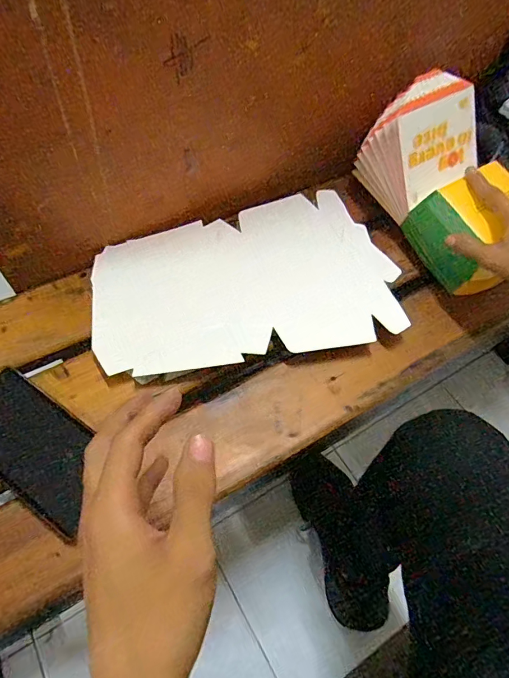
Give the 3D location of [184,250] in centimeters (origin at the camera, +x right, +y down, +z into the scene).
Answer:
(-8.2, -10.4, 49.7)

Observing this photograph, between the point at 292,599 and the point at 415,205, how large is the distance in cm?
67.2

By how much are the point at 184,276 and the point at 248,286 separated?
0.07m

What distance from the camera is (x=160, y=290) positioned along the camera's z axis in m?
0.46

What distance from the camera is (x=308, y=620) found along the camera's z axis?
0.73 metres

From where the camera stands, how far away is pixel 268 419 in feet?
1.33

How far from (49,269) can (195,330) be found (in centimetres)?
18.6

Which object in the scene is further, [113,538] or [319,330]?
[319,330]

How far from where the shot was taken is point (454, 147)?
0.50m

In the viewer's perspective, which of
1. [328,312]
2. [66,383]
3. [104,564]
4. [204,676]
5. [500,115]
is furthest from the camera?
[204,676]

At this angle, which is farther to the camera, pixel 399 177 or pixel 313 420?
pixel 399 177

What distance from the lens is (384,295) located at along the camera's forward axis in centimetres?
47.4

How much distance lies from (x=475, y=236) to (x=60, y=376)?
0.45 m

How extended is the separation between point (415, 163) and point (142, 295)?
346 millimetres

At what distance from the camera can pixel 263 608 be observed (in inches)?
28.77

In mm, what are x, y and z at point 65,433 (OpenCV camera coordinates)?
(-173, 86, 388)

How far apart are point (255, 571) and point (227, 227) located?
23.61 inches

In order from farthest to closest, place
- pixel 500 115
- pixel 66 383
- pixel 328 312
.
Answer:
pixel 500 115
pixel 328 312
pixel 66 383

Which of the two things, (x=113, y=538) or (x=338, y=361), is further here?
(x=338, y=361)

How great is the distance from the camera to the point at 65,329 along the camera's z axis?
1.483 ft

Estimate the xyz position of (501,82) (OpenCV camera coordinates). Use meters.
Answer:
(0.341, -0.354, 0.585)

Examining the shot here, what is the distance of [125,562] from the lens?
18.4 cm

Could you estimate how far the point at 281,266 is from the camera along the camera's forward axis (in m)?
0.50
